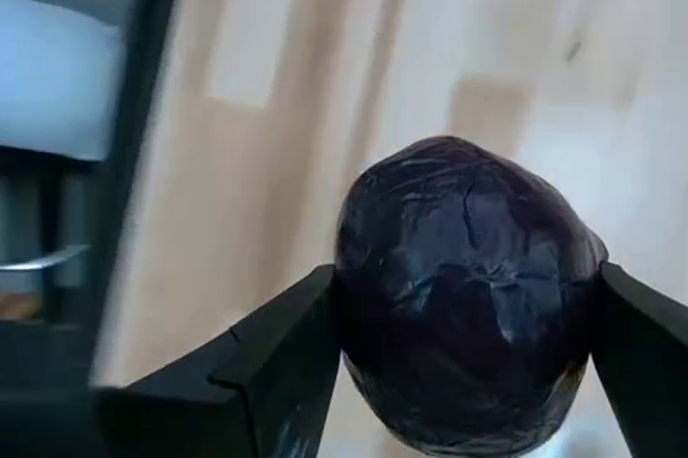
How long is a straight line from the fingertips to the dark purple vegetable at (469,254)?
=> roughly 2.6 centimetres
